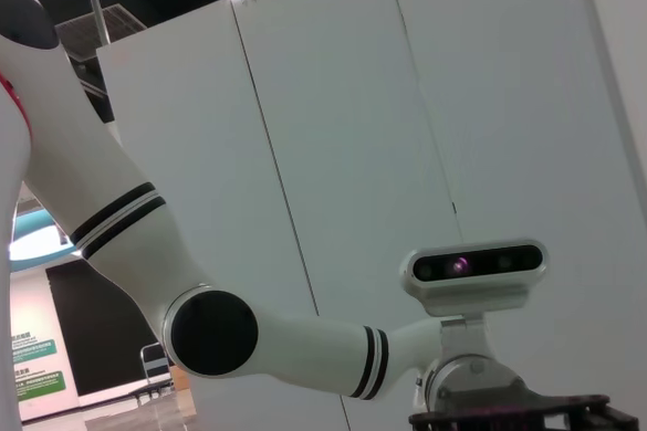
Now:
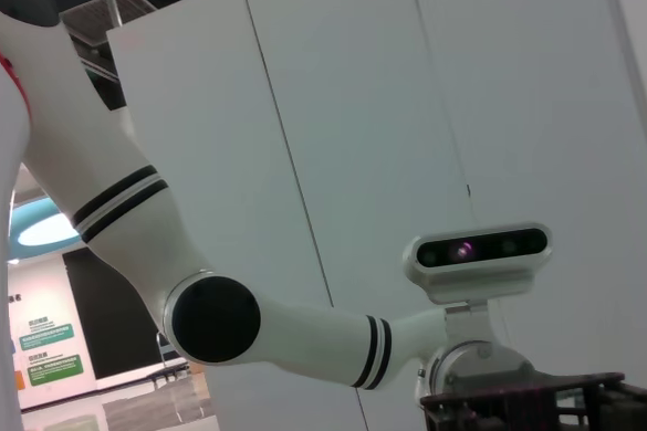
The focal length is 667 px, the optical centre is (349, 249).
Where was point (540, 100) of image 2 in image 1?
[523, 119]
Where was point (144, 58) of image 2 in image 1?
[133, 74]
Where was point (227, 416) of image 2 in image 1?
[214, 430]
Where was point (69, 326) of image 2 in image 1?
[51, 342]
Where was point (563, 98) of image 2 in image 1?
[545, 118]
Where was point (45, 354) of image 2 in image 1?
[27, 370]
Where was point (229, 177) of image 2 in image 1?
[217, 193]
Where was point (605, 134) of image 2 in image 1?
[586, 153]
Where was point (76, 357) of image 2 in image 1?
[59, 373]
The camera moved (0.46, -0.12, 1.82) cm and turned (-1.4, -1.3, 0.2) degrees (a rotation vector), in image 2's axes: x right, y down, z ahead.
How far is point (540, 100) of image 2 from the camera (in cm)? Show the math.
Same point in image 1: (523, 119)
Lens distortion: small
With the camera's turn undone = (523, 119) rotated by (1.4, 1.3, -0.2) degrees = (540, 100)
Disparity in x = 540 - 540 = 0 px, too small to triangulate
Depth ≈ 165.5 cm
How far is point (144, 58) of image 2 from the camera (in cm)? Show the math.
Same point in image 1: (133, 74)
Lens distortion: small
With the camera's turn undone = (133, 74) rotated by (1.4, 1.3, -0.2) degrees = (148, 59)
Disparity in x = 148 - 144 = 4 px, too small to triangulate
Depth ≈ 179.2 cm
